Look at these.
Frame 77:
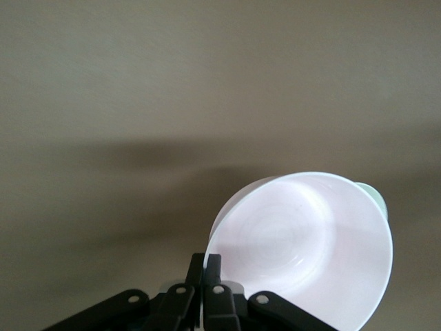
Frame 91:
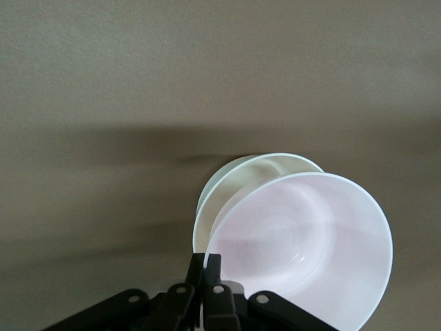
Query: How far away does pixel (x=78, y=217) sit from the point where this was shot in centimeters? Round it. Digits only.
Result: 20
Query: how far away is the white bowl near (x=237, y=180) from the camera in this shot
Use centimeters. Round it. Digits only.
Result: 22
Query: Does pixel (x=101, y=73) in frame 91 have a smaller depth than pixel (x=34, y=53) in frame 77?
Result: Yes
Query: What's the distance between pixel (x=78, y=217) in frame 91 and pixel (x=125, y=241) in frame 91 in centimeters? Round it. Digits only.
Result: 4
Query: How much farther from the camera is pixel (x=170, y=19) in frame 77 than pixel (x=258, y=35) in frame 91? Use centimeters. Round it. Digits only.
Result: 5
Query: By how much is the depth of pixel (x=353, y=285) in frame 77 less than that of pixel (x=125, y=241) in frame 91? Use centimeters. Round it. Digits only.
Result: 4
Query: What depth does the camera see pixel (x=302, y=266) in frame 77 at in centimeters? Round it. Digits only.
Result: 20
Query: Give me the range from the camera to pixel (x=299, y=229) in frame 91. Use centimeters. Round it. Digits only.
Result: 20
